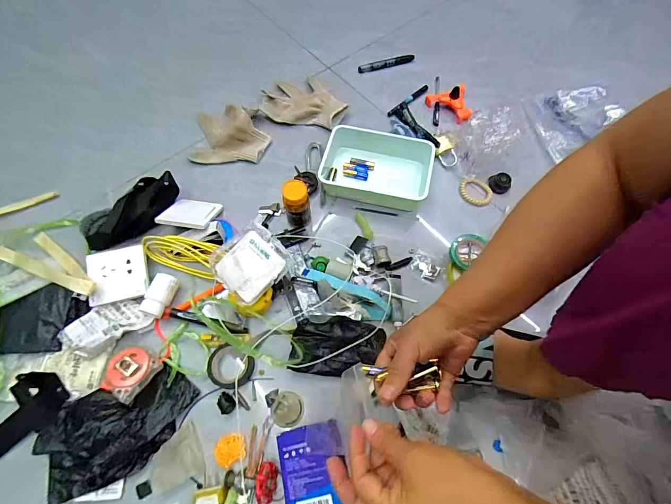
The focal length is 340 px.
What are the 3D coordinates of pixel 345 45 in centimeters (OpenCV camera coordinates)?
(3.4, -69.4, 115.5)

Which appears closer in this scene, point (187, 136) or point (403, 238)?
point (403, 238)

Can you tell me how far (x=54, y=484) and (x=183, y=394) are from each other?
0.624 feet

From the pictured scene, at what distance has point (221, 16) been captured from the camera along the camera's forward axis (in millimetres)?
869

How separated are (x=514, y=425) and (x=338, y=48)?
116.7 centimetres

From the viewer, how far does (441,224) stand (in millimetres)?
673

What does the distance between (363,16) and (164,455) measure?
122.3 centimetres

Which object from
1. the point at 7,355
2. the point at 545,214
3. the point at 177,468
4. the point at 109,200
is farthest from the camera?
the point at 109,200

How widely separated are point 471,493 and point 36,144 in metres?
0.978

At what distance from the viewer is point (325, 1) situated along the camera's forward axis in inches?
38.66

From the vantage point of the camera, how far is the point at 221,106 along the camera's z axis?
791 millimetres

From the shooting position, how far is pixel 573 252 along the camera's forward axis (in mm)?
322

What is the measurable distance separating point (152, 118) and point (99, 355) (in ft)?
1.680

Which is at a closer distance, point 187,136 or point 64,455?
point 64,455

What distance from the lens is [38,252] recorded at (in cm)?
62.1

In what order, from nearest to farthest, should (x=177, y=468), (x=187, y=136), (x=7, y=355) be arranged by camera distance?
1. (x=177, y=468)
2. (x=7, y=355)
3. (x=187, y=136)

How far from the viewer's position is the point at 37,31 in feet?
2.913

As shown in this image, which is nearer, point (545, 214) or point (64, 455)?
point (545, 214)

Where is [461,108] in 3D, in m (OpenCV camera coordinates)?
(0.278, -0.316, 0.758)

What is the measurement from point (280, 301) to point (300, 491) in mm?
271

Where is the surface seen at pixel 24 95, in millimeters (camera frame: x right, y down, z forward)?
(-733, -370, 810)

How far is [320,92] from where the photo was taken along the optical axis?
2.605 ft

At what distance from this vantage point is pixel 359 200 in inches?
26.71
